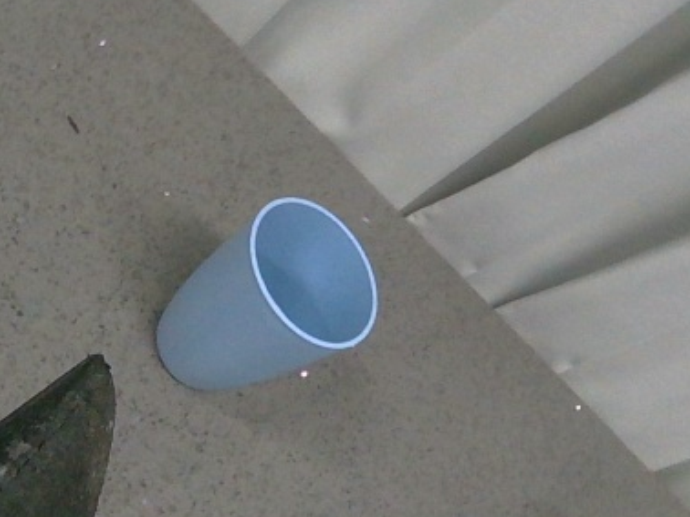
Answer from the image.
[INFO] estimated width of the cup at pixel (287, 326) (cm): 6.8
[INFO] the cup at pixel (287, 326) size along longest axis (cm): 11.5
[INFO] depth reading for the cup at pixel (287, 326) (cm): 31.2
